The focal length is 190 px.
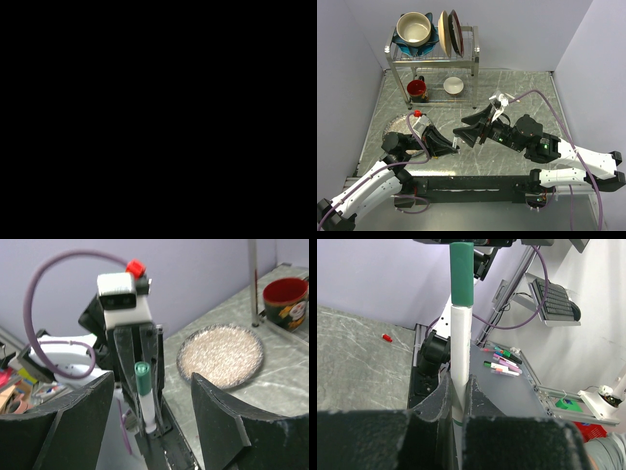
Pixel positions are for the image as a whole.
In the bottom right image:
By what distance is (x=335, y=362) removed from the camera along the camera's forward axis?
0.492m

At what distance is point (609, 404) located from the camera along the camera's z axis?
2.580 ft

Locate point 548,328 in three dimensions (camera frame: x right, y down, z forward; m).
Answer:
(0.441, -0.154, 1.070)

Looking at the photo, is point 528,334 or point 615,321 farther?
point 615,321

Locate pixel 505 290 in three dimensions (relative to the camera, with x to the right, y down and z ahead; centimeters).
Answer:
(14.3, -26.5, 76.6)

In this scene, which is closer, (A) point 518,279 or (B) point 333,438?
(B) point 333,438

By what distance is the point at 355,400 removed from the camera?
435 millimetres

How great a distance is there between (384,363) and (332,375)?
0.444 ft

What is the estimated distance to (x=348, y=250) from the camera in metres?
0.608

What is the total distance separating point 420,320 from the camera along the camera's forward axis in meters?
0.806

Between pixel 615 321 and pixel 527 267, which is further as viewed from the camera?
pixel 615 321

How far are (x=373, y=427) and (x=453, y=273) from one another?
8.3cm

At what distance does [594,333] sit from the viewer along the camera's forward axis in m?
1.163

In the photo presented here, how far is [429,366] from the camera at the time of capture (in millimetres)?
555

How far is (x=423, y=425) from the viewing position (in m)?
0.042

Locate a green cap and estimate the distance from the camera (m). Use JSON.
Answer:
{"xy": [462, 273], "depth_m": 0.094}

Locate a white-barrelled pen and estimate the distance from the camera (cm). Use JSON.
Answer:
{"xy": [460, 345], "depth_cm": 11.2}

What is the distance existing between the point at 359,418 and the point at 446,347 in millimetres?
477

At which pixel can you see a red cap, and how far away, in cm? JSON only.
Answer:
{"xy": [387, 338], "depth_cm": 64.2}

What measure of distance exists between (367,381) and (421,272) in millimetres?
434
